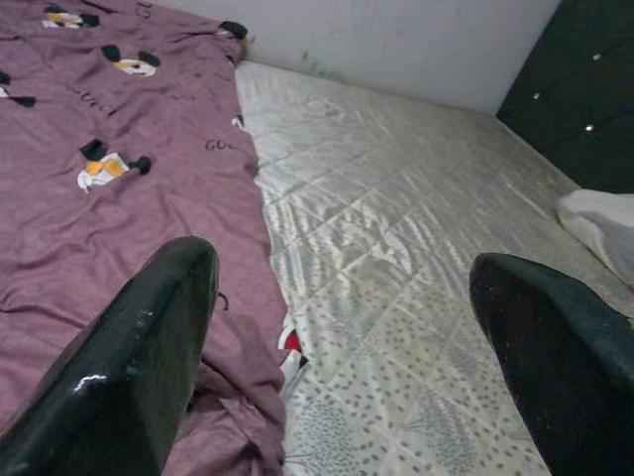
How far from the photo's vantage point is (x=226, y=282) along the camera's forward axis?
53.5 centimetres

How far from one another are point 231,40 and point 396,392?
1143 mm

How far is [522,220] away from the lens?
1.011 meters

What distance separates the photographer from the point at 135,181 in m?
0.659

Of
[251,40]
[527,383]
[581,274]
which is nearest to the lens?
[527,383]

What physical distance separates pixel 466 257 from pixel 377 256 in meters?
0.202

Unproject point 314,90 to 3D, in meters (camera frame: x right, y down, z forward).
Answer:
(-0.017, -0.476, 1.308)

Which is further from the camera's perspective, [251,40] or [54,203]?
[251,40]

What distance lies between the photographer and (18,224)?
1.735 feet

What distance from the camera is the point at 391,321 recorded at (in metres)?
0.604

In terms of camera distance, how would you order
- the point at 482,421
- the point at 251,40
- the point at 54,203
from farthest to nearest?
1. the point at 251,40
2. the point at 54,203
3. the point at 482,421

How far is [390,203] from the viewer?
0.875m

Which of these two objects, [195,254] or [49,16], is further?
[49,16]

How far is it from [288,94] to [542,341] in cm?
123.3

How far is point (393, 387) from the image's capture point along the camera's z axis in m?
0.516

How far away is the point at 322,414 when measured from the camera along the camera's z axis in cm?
46.4

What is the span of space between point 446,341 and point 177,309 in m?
0.591

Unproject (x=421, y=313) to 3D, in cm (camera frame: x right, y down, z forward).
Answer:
(16.1, 12.1, 63.5)

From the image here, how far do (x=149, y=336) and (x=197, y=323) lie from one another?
0.98 inches

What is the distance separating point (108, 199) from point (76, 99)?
337 millimetres

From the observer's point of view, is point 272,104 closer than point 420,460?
No

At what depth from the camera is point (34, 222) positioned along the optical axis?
537mm

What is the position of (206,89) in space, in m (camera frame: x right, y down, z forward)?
(-0.283, -0.368, 1.003)
